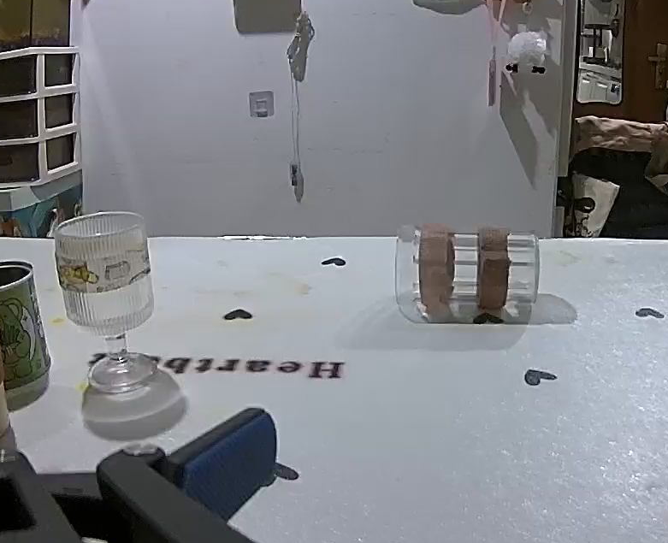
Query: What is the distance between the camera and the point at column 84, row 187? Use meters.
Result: 1.512
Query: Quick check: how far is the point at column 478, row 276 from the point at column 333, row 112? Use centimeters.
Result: 90.5
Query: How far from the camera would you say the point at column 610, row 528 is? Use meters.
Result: 0.297
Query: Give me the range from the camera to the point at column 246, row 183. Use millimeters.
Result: 1460
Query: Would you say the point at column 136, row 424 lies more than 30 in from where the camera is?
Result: no
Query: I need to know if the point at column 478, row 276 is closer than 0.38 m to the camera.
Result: no
